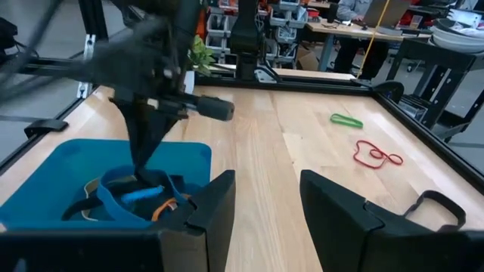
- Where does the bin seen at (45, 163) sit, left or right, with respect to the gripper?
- left
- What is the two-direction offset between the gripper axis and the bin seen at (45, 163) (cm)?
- left: 22.8 cm, down: 6.5 cm
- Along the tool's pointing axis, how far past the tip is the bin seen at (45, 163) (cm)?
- ~14.4 cm
